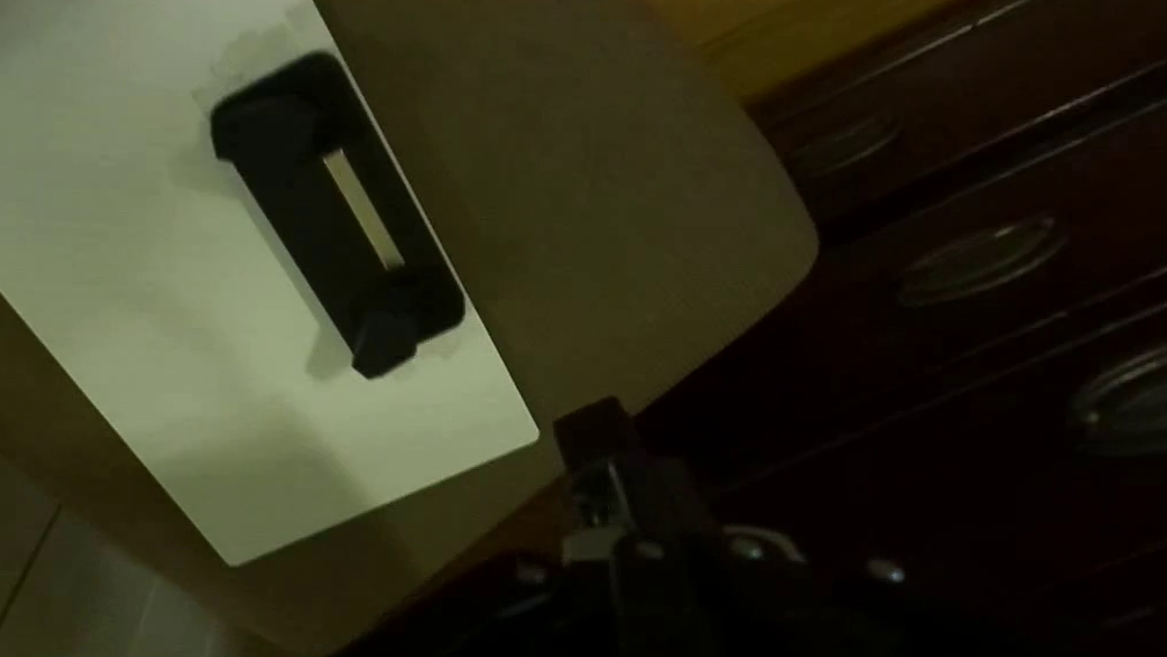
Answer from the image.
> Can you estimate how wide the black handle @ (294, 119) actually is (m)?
Something like 0.060 metres.
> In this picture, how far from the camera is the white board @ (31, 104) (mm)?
Depth: 357 millimetres.
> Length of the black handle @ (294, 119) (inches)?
Best guess, 5.1 inches.
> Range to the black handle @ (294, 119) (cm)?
Close to 34.8 centimetres.
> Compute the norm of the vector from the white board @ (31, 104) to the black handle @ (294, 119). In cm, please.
~11.3 centimetres
